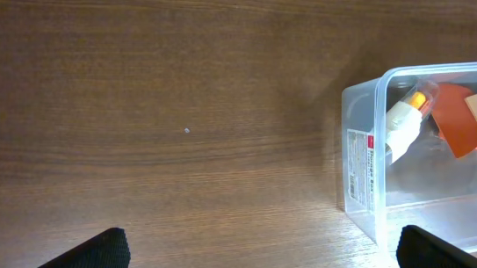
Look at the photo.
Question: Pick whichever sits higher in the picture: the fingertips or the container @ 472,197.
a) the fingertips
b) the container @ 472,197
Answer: b) the container @ 472,197

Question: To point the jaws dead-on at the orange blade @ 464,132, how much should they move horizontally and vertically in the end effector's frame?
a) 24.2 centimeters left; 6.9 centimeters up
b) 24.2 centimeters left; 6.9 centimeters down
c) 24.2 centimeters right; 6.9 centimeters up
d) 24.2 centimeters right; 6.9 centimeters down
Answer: d) 24.2 centimeters right; 6.9 centimeters down

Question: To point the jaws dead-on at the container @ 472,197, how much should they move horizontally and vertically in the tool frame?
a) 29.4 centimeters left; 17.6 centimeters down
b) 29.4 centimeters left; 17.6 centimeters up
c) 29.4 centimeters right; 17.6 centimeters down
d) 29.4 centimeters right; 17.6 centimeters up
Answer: c) 29.4 centimeters right; 17.6 centimeters down

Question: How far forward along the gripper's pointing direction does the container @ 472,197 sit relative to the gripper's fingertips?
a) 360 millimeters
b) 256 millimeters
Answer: b) 256 millimeters

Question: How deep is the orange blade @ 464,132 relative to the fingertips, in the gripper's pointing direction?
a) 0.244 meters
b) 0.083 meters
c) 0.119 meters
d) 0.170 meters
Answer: a) 0.244 meters

